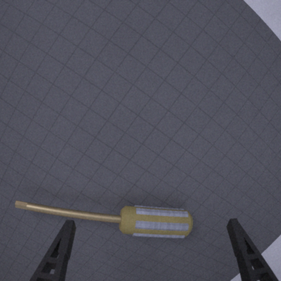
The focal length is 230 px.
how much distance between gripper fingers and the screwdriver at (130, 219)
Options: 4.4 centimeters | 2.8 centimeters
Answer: 4.4 centimeters
